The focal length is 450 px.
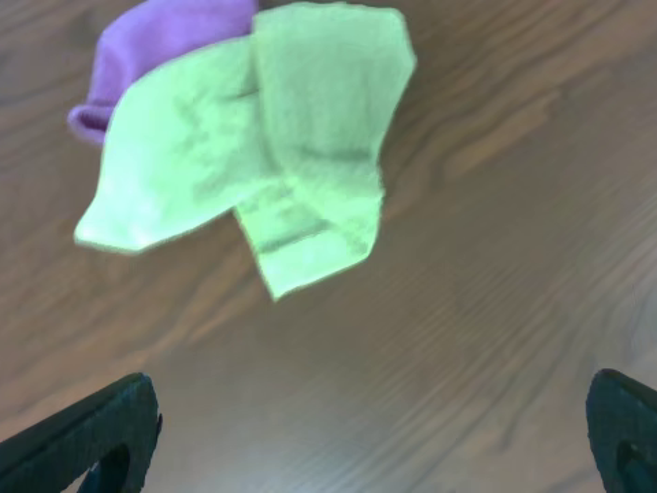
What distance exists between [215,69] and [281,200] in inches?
3.96

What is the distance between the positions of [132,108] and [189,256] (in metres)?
0.108

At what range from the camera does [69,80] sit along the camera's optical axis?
372 mm

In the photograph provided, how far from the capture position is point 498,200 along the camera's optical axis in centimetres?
32.5

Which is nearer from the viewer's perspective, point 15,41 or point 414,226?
point 414,226

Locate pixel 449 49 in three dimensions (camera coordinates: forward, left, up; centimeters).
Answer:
(35.0, -9.8, 15.9)

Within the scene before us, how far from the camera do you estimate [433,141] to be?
33.7cm

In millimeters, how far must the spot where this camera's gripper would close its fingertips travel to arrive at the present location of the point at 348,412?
226

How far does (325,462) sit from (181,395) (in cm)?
11.0

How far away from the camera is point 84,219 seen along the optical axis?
0.316m

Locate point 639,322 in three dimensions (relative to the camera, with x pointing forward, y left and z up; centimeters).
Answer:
(30.0, -22.4, -5.5)

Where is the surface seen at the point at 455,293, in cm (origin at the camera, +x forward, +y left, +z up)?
(31.5, -9.2, -3.4)

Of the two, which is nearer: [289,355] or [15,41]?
[289,355]

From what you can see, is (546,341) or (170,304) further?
(170,304)

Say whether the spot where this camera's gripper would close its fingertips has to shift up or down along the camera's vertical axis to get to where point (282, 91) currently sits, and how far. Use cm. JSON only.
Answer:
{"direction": "up", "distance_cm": 14.1}

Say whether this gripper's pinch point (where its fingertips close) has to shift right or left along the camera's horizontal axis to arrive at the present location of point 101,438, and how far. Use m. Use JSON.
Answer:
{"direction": "left", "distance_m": 0.048}

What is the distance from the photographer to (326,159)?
0.984 feet

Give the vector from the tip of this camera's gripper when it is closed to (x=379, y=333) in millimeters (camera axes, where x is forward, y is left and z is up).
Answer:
(219, -30, -27)

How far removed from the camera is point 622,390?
78 millimetres

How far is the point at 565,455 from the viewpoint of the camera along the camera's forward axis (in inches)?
11.34

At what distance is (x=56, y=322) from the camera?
334 mm

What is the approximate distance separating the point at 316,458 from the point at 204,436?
0.078 m

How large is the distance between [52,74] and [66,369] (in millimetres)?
233

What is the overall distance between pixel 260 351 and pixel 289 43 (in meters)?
0.218

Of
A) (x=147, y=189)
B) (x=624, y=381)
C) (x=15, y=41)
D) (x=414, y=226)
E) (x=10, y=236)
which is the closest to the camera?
(x=624, y=381)

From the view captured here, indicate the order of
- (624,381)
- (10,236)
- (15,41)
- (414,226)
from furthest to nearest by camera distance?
(15,41)
(10,236)
(414,226)
(624,381)

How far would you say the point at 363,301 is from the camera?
0.319 m
